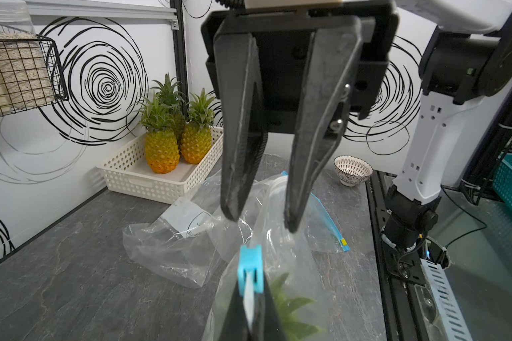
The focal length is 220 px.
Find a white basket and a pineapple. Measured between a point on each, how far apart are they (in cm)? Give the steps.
White basket: at (124, 174), depth ≈ 56.3 cm
Pineapple: at (196, 137), depth ≈ 70.1 cm
Gap in the image plane ≈ 17.5 cm
Depth gap = 70.1 - 56.3 = 13.8 cm
Total distance = sqrt(gap in the image plane^2 + depth gap^2) = sqrt(17.5^2 + 13.8^2) = 22.3 cm
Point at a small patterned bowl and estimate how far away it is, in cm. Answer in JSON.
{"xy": [353, 177], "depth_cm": 64.8}
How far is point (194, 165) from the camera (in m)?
0.755
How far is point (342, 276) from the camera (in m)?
0.452
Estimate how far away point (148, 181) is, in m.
0.558
